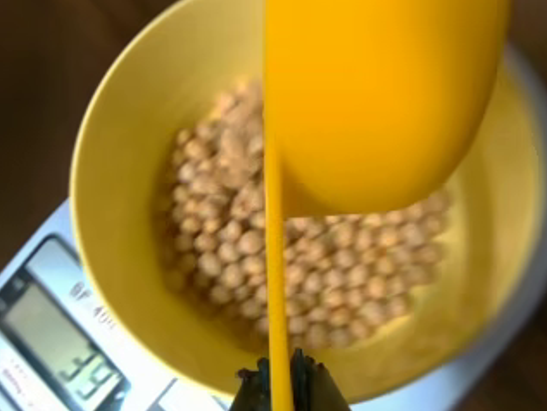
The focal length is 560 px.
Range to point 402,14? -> 0.085 m
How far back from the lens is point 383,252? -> 0.169 m
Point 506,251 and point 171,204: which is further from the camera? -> Point 171,204
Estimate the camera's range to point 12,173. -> 0.249 m
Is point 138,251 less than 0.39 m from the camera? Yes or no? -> Yes
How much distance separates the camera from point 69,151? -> 0.248 m
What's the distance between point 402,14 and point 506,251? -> 0.073 m
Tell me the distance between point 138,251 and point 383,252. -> 0.073 m
